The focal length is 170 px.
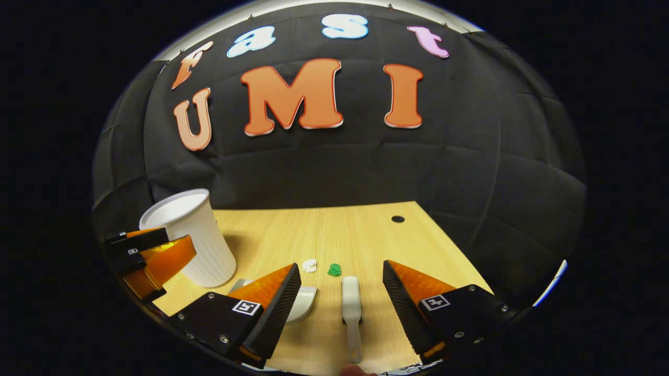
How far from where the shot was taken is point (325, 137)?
56.2 centimetres

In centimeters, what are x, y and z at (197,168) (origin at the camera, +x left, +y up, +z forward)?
(59.9, 18.4, 58.7)

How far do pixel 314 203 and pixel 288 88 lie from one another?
1.724 ft

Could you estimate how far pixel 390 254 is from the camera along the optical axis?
44.5cm

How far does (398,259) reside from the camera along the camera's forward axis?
420 mm

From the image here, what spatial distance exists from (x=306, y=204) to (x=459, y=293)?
68.6cm

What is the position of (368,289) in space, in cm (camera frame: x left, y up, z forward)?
(-8.6, -21.9, 34.0)

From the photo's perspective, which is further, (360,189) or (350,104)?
(360,189)

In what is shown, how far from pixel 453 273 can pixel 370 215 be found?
0.406 m

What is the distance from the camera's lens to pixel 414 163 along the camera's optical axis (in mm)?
624

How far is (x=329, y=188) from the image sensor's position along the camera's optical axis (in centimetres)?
68.1

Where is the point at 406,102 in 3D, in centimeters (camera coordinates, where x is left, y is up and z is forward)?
(-27.6, 42.0, 47.9)

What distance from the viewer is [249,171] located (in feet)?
2.056

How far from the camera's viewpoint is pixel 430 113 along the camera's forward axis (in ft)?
1.640

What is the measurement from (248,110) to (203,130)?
227 millimetres

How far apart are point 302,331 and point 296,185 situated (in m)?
0.571

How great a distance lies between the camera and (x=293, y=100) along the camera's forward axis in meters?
0.469

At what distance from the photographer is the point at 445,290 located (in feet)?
0.252

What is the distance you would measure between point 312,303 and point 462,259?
1.402ft
